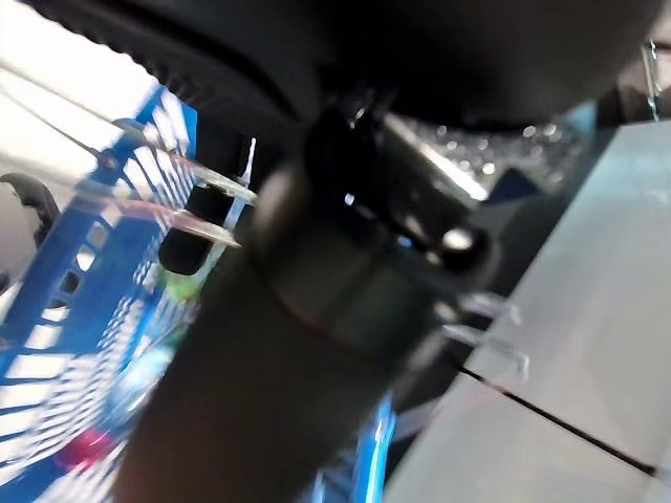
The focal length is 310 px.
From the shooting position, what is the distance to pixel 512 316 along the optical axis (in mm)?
692

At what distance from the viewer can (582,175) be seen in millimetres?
803
